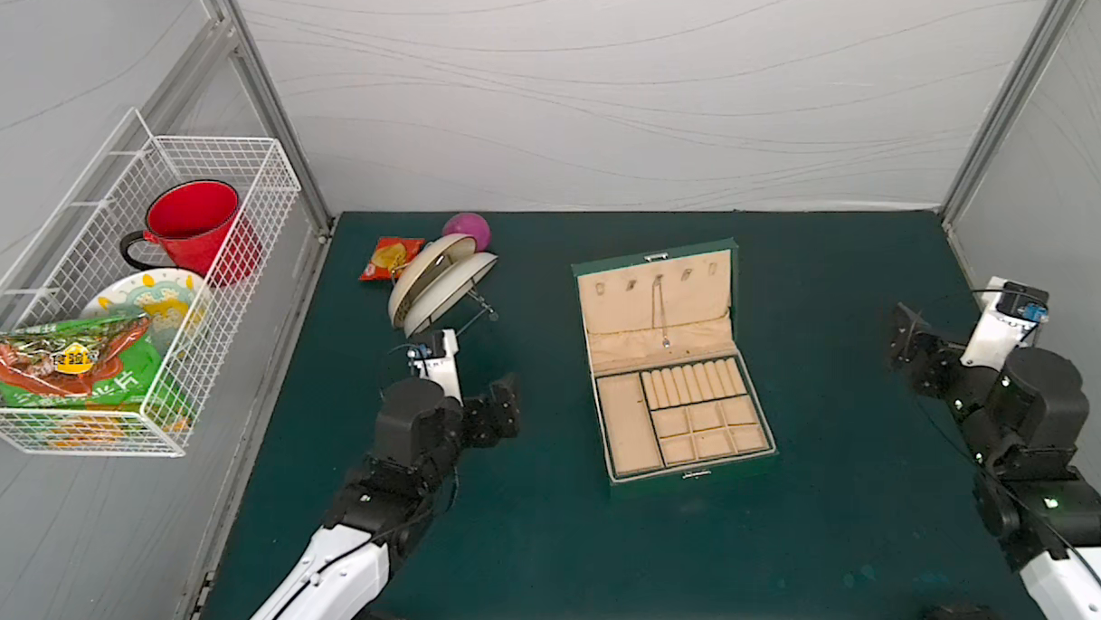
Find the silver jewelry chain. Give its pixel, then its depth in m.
(667, 346), 0.965 m
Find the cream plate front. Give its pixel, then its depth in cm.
(470, 274), 91.4 cm
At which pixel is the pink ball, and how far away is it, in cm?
(471, 224), 114.5 cm
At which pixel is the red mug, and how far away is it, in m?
(201, 228), 0.666 m
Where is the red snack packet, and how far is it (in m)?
(390, 256), 1.148 m
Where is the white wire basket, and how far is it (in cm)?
(198, 222), 67.3 cm
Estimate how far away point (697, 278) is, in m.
0.939
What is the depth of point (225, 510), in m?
0.937
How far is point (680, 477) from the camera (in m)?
0.861
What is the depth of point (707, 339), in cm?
97.7
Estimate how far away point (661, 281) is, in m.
0.928
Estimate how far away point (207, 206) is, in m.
0.692
